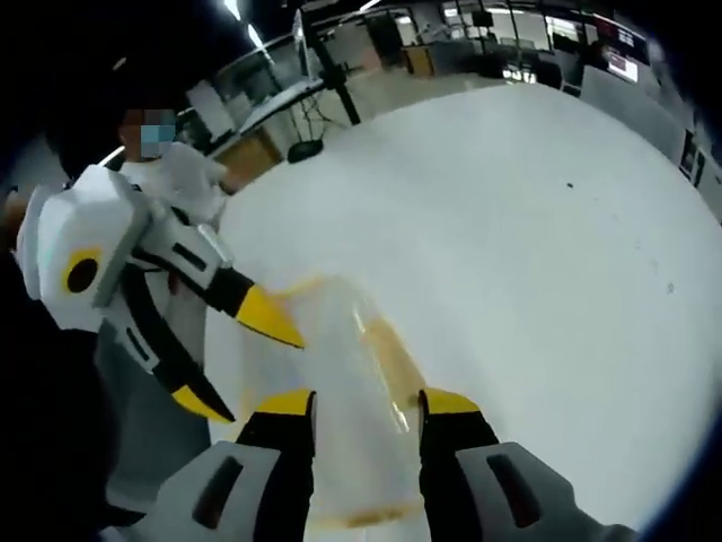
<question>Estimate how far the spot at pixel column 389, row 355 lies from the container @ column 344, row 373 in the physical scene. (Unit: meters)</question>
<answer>0.046 m</answer>
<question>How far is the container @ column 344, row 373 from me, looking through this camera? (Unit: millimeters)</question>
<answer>213 mm</answer>
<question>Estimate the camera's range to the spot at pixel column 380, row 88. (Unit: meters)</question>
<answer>3.118 m</answer>
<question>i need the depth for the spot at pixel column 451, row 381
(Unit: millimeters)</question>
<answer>177 mm</answer>
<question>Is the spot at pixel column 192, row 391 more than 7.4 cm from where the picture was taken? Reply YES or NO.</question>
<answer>YES</answer>
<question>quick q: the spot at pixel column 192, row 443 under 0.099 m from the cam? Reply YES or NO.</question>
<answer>NO</answer>
